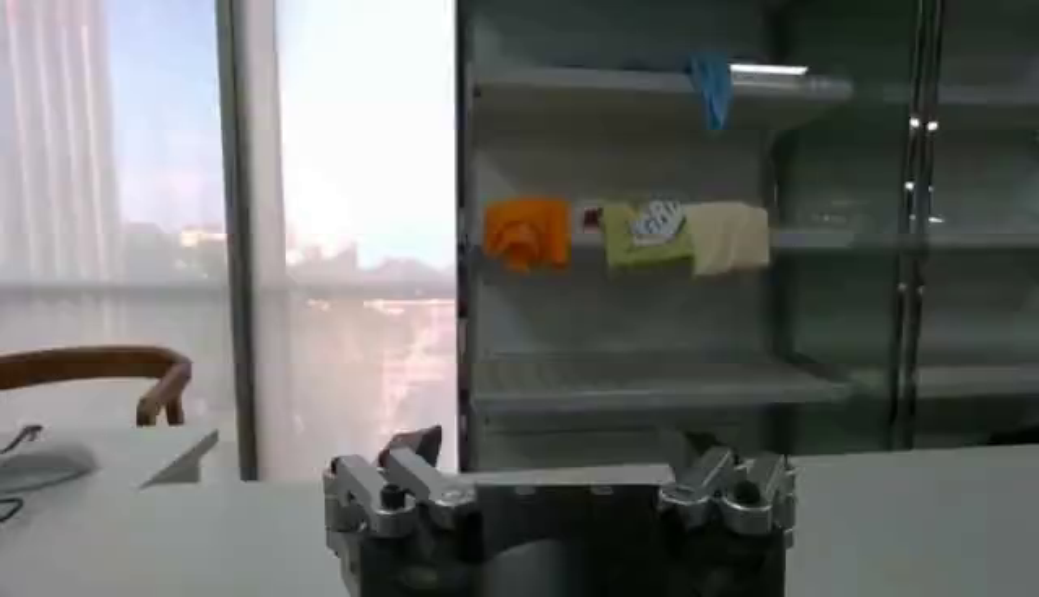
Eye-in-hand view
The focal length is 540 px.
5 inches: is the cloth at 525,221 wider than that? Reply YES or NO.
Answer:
YES
